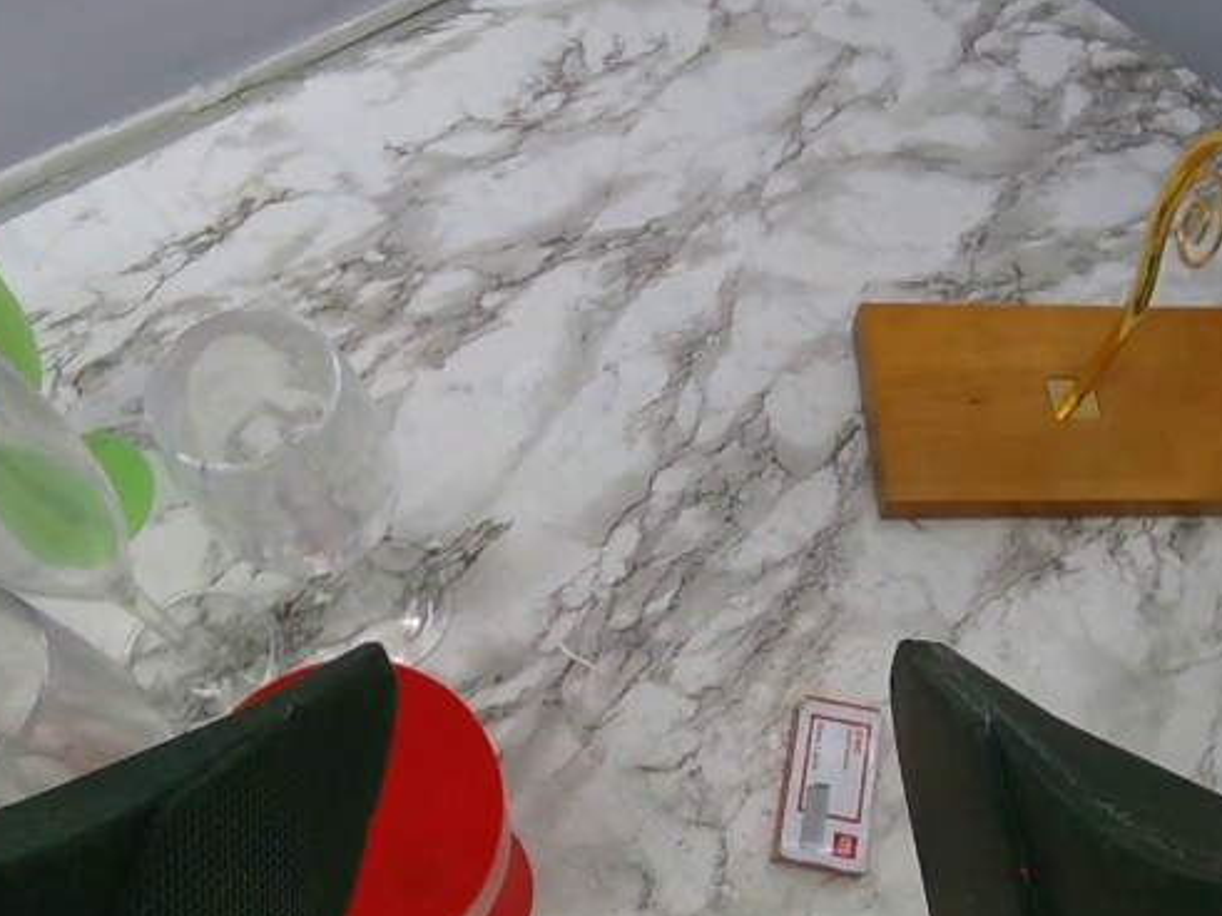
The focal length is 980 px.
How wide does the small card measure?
3.8cm.

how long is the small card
6.8cm.

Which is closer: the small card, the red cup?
The red cup.

